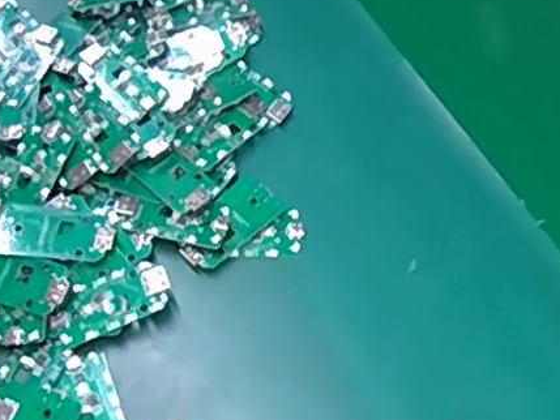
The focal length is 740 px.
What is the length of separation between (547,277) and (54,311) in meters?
0.272

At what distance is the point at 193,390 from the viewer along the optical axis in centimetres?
39.1

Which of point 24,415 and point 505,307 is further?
point 505,307

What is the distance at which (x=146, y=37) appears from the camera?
0.479 metres

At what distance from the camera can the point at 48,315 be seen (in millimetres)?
388

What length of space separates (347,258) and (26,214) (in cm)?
18.3

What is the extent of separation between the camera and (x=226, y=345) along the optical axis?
0.405 meters

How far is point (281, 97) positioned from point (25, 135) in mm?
159

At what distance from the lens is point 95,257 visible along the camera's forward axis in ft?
1.321

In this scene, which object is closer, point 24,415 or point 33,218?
point 24,415

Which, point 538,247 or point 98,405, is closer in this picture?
point 98,405

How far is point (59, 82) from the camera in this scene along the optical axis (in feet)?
1.527

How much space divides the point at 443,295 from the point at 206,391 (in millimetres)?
142

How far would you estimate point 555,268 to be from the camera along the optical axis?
0.427 meters

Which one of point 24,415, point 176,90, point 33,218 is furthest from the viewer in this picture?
point 176,90

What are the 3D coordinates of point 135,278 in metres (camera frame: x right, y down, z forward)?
(-0.080, 0.038, 0.404)

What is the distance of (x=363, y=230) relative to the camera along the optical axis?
436mm

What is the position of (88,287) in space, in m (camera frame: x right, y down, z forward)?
(-0.104, 0.042, 0.397)

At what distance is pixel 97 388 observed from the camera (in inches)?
15.22

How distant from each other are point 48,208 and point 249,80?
0.150 metres

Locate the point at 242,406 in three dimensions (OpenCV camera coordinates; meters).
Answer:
(-0.020, 0.103, 0.389)

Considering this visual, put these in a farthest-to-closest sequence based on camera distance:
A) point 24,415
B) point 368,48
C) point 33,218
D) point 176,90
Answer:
point 368,48 > point 176,90 > point 33,218 > point 24,415

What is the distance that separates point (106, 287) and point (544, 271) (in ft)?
0.801
